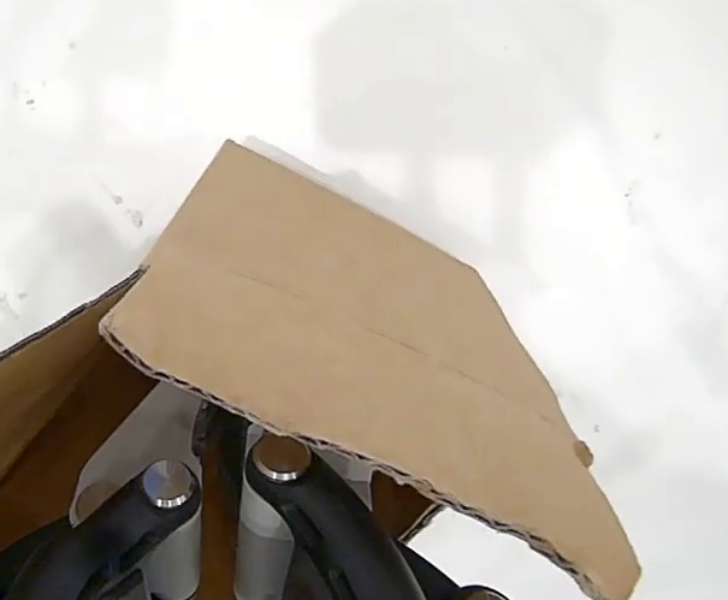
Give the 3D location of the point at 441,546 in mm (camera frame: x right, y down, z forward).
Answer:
(25, 90, 215)

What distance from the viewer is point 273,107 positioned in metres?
0.175

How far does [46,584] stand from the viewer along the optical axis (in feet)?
0.197

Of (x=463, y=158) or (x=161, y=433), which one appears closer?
(x=161, y=433)

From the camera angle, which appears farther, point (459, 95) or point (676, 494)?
point (676, 494)

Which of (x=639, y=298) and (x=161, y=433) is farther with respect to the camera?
(x=639, y=298)

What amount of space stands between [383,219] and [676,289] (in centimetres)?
9.0

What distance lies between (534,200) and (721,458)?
0.342 ft

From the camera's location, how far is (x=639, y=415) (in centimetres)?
20.1

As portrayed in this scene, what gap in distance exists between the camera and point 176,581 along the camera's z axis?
0.267 ft

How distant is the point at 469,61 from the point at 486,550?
0.162 meters

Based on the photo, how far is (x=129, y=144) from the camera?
17.7 centimetres

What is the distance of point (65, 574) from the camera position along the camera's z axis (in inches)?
2.43

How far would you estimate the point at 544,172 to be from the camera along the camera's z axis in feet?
0.593

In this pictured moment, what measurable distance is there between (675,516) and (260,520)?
183 millimetres

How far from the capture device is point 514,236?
0.610 feet

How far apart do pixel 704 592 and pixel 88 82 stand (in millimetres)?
269

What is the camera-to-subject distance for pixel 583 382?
0.651 ft

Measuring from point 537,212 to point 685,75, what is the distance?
0.052m

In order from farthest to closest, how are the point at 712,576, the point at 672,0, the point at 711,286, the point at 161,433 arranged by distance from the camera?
the point at 712,576 → the point at 711,286 → the point at 672,0 → the point at 161,433

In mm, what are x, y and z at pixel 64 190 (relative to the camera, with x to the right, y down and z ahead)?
(-102, -36, 180)

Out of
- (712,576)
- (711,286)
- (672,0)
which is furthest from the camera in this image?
(712,576)

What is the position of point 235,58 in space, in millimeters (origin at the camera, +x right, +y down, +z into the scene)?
(-40, -71, 170)
